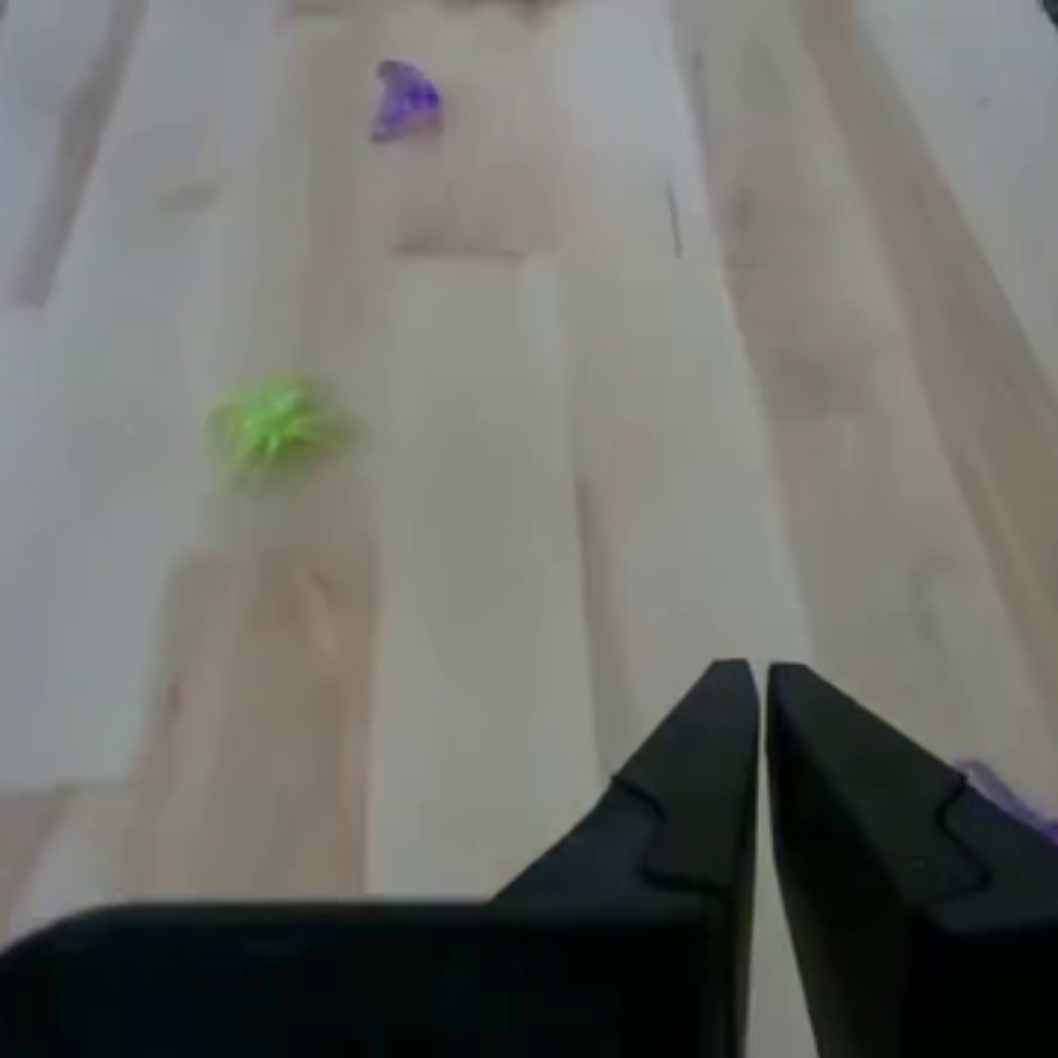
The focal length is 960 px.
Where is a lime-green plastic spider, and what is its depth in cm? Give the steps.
Location: (277, 424)
Endpoints: (226, 444), (324, 404)
Apparent span = sqrt((324 - 226)^2 + (444 - 404)^2) = 106 px
True span: about 2.4 cm
Distance from the camera = focal length * true span / apparent span = 960 * 2.4 / 106 = 21.7 cm
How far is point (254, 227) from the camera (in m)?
0.260
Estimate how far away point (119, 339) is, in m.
0.235
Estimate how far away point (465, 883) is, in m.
0.169
